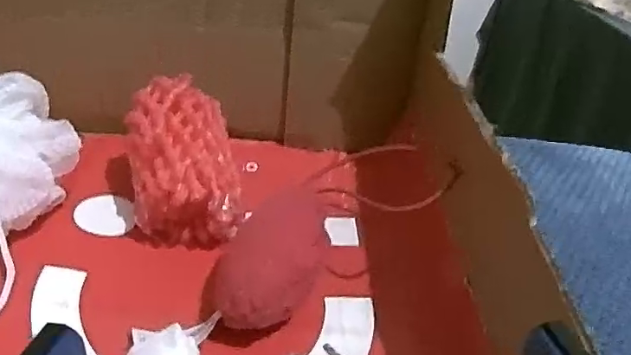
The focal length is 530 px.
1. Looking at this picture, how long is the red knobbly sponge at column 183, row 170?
7.5cm
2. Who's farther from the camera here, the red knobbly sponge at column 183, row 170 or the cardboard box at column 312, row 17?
The cardboard box
